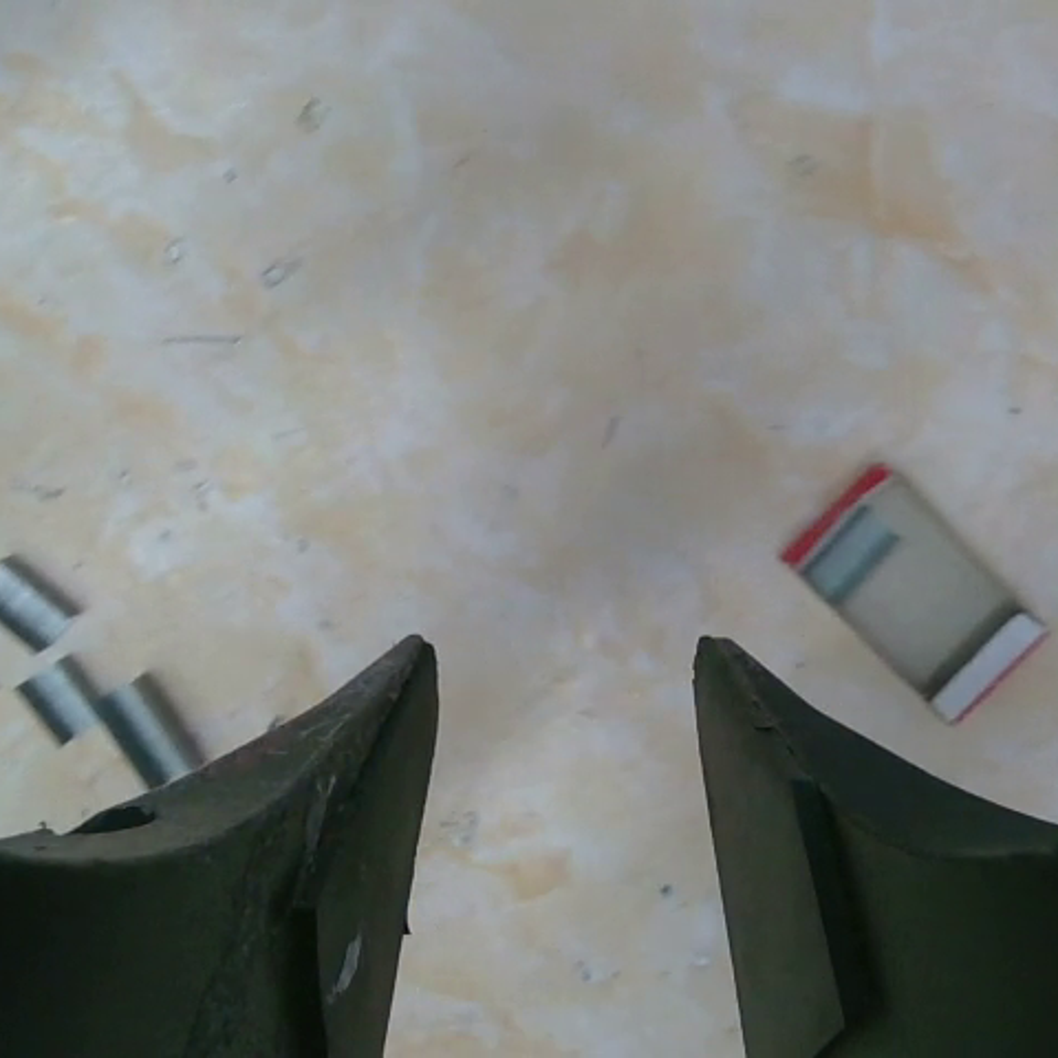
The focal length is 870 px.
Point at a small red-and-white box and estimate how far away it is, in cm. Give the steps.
Pixel: (880, 552)
Edges: (867, 642), (963, 545)
Span in pixels = √((963 − 867)² + (642 − 545)²) = 136 px
Real span ≈ 3.8 cm
Distance from the camera = focal length × real span ÷ span in pixels = 870 × 3.8 ÷ 136 = 24.3 cm
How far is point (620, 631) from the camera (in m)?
0.234
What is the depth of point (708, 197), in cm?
21.8
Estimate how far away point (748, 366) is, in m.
0.226
